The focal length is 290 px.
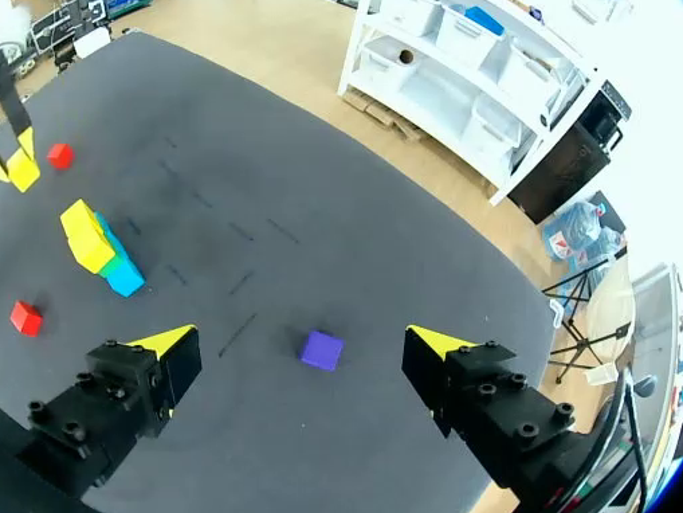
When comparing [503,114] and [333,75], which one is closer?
[503,114]

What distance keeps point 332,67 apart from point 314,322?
1.890m

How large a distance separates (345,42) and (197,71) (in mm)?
2009

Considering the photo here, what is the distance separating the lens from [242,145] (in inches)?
13.59

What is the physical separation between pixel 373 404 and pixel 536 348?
0.259m

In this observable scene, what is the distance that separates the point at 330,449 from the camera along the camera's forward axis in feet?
0.769

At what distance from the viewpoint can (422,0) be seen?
2.695ft

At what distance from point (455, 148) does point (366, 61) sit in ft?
2.186

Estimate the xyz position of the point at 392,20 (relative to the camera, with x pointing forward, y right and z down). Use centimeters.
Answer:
(98.7, 27.9, -110.0)

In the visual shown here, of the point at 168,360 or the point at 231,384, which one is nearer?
the point at 168,360

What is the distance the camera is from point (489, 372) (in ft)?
0.236

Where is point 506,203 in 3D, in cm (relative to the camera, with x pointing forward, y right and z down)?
(145.6, 98.3, -28.7)

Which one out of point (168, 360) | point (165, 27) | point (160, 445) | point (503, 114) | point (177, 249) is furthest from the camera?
point (165, 27)

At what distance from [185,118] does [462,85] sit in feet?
5.482

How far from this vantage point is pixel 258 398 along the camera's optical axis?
240 mm

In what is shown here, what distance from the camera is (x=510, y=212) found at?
1.435 metres

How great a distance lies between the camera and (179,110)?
34.8 centimetres

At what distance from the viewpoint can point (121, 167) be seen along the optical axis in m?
0.291

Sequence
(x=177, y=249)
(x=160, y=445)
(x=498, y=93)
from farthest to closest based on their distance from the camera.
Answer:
1. (x=498, y=93)
2. (x=177, y=249)
3. (x=160, y=445)

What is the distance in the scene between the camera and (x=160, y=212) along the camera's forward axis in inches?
11.17

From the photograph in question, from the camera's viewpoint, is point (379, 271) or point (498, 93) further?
point (498, 93)

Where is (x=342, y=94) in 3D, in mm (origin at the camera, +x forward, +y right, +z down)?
(1485, 26, -950)

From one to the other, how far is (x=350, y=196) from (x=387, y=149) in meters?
1.183
